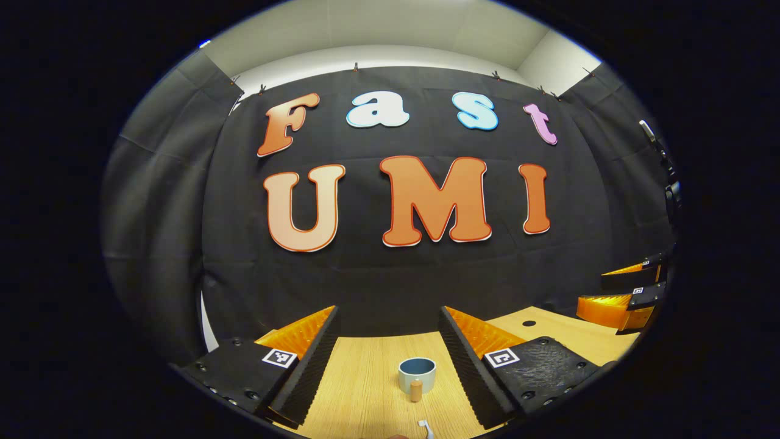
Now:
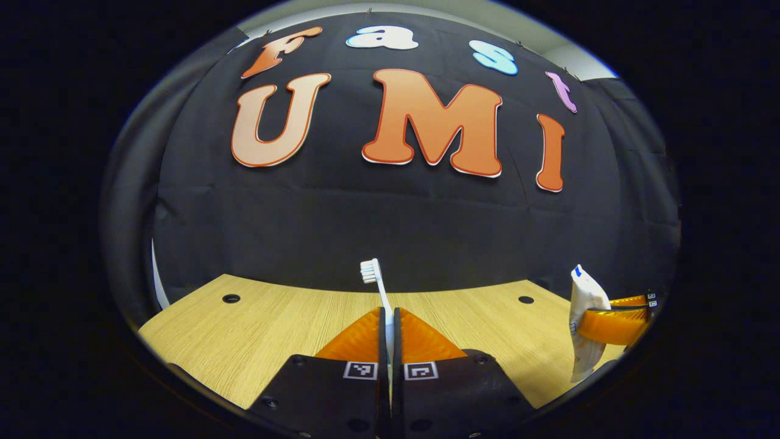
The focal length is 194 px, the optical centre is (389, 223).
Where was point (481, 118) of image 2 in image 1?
[470, 191]
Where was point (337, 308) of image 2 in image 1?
[376, 350]
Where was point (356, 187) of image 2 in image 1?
[380, 265]
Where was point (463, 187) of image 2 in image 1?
[462, 252]
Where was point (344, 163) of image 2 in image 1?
[369, 248]
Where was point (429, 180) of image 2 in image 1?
[435, 252]
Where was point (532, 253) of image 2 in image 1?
[534, 287]
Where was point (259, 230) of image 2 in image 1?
[307, 298]
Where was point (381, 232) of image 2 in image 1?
[404, 295]
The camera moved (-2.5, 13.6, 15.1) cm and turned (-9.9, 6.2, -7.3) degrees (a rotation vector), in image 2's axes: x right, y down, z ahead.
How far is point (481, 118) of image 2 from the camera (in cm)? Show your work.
In image 1: (470, 191)
Lens distortion: too large to triangulate
Depth by eye ~ 42.4 cm
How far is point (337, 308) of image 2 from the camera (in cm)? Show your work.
In image 1: (376, 350)
Lens distortion: too large to triangulate
Depth by eye ~ 45.8 cm
